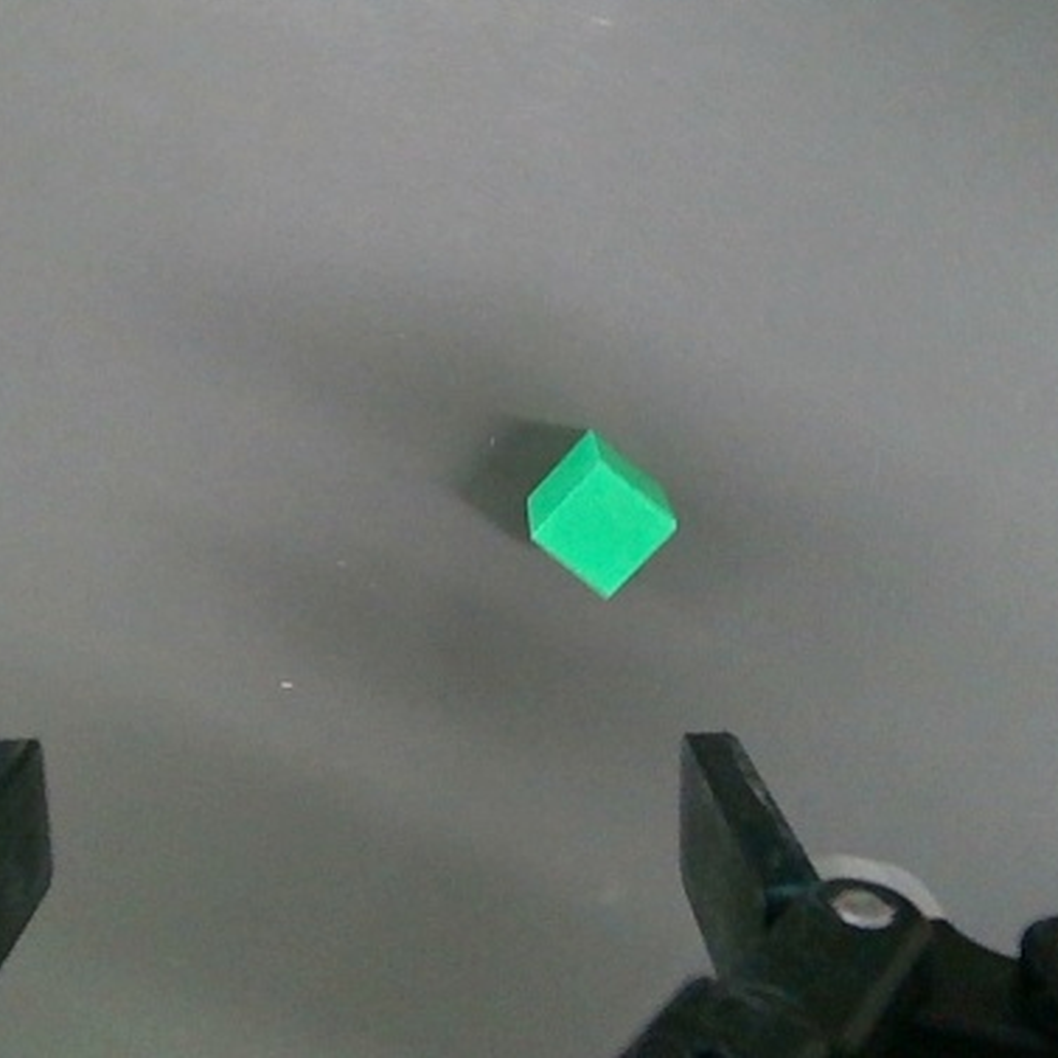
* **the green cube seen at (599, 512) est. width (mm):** 43
